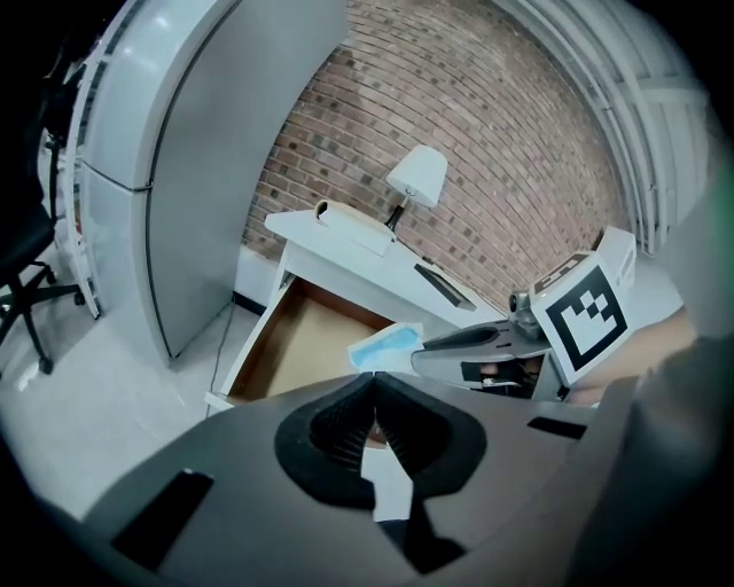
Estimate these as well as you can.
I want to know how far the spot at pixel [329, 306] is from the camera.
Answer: Somewhere near 0.458m.
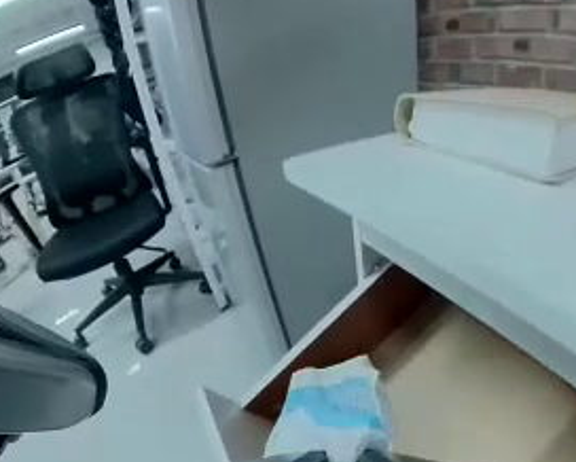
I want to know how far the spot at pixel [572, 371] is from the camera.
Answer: Somewhere near 0.132m.
